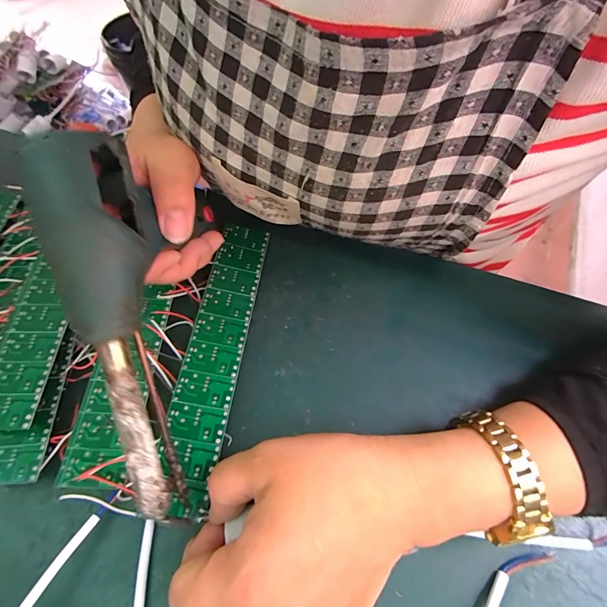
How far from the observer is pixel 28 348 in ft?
0.753

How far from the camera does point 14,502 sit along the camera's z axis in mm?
210

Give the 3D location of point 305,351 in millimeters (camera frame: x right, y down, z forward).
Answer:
(1, 33, 248)

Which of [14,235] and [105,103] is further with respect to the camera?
[105,103]

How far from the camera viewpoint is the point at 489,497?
15.1 cm

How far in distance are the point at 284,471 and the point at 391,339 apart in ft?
0.414

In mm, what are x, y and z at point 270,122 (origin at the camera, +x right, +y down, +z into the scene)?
(-16, -90, 179)

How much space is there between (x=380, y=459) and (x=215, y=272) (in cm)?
17.0

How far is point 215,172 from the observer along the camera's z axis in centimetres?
21.9

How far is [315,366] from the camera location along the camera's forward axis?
244 mm

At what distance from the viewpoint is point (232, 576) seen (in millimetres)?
136

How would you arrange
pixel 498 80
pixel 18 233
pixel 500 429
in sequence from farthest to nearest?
pixel 18 233, pixel 500 429, pixel 498 80

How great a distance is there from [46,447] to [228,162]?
199mm

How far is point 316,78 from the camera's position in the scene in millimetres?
150

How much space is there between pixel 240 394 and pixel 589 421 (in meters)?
0.184

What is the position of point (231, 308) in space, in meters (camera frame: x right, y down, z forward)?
(-0.050, 0.004, 0.252)

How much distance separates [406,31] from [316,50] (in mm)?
36

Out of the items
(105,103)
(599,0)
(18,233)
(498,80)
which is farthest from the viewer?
(105,103)

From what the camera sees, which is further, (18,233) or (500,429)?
(18,233)

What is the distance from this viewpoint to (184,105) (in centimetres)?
20.1

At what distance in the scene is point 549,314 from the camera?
10.24 inches

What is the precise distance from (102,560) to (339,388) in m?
0.161

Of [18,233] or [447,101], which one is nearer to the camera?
[447,101]
